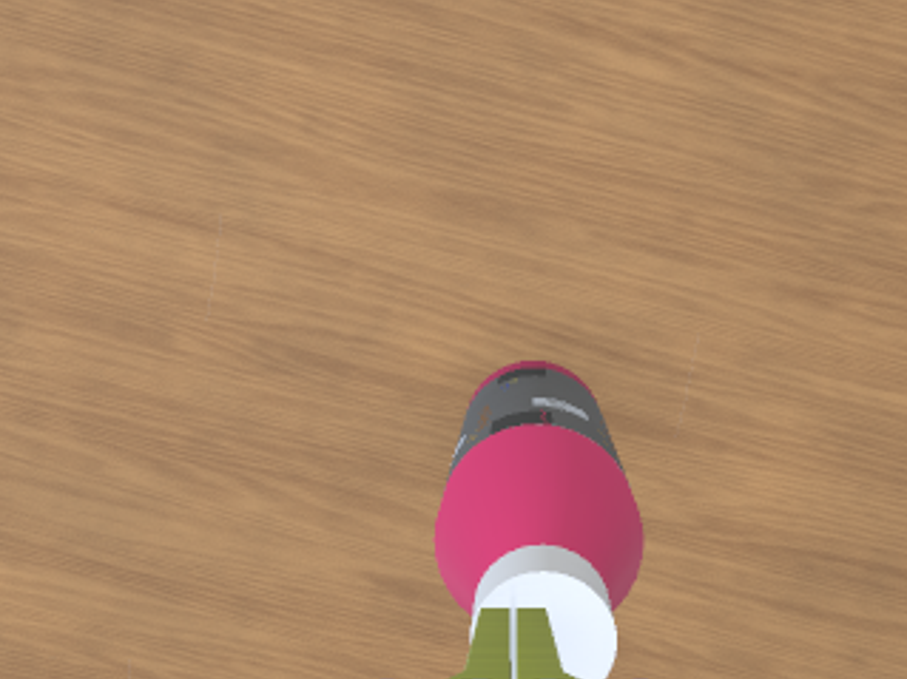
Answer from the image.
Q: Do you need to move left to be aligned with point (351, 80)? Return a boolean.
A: True
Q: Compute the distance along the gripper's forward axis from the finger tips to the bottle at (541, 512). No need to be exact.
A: Something like 1 in.
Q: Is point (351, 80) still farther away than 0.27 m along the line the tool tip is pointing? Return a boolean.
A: False
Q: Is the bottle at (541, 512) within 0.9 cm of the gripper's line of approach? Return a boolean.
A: False
